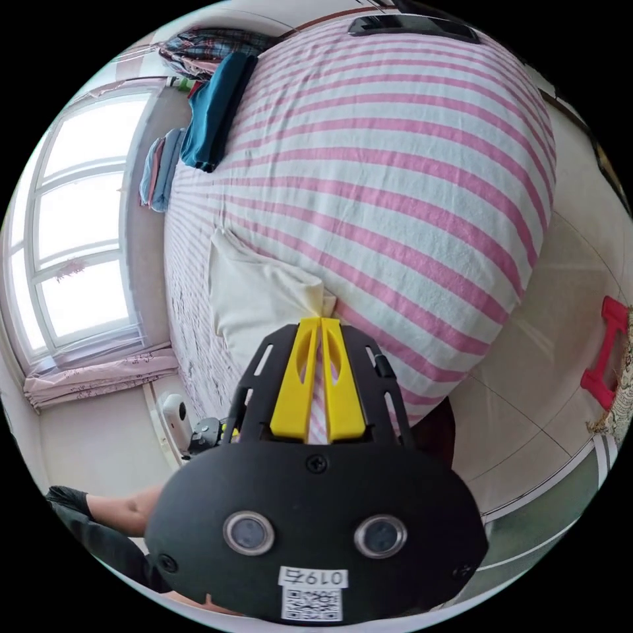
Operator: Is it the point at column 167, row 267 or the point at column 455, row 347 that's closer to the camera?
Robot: the point at column 455, row 347
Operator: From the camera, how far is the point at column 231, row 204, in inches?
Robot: approximately 12.2 inches
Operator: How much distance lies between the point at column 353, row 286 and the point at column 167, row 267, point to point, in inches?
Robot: approximately 63.8 inches
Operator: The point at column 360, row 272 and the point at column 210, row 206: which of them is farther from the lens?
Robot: the point at column 210, row 206
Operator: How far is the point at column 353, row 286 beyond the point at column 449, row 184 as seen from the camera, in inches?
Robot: approximately 3.3 inches
